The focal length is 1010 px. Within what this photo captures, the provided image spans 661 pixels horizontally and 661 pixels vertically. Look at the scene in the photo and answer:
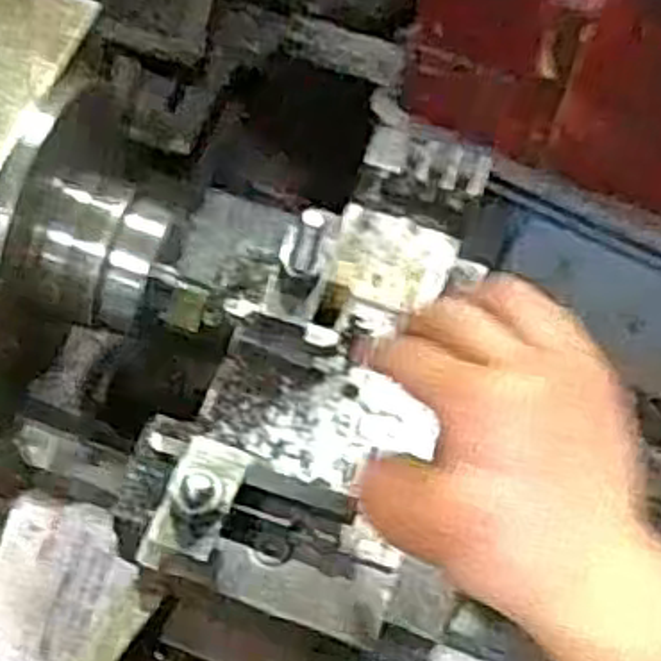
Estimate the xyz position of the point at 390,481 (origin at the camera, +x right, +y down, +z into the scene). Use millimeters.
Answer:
(20, 52, 349)

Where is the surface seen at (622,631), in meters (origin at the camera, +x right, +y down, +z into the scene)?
(0.090, 0.094, 0.323)

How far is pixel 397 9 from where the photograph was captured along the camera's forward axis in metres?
0.676

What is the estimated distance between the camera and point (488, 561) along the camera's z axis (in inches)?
13.07

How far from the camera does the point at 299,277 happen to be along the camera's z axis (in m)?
0.480

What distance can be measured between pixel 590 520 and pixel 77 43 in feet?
1.007

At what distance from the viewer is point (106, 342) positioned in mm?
607

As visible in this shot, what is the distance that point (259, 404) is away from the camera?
19.44 inches

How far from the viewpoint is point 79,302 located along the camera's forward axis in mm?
472

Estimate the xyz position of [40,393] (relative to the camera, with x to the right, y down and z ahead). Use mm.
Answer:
(-173, 37, 586)

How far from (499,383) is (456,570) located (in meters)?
0.063

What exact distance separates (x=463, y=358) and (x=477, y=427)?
2.4cm

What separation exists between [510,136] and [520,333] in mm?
351

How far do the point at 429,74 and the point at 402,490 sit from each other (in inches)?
15.85

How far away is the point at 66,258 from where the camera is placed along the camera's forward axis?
464 mm

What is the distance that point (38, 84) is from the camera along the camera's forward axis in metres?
0.453

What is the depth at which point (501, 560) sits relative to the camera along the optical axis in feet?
1.085
